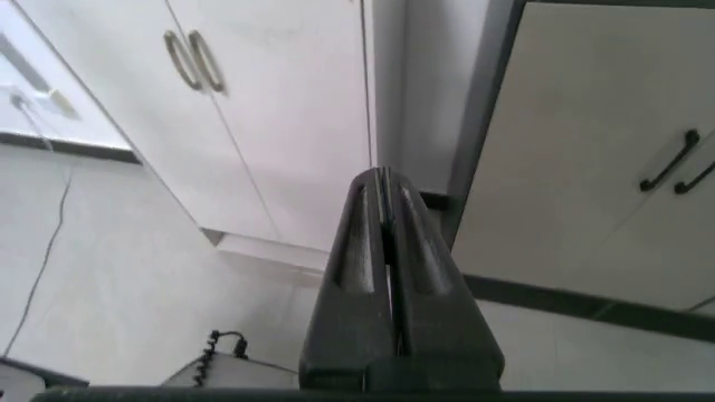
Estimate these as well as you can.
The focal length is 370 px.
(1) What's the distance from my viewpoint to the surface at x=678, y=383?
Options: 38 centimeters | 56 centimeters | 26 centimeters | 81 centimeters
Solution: 81 centimeters
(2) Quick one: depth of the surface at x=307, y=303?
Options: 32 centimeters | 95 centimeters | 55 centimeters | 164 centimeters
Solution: 95 centimeters
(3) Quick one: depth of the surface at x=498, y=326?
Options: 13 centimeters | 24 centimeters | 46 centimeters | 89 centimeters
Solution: 89 centimeters
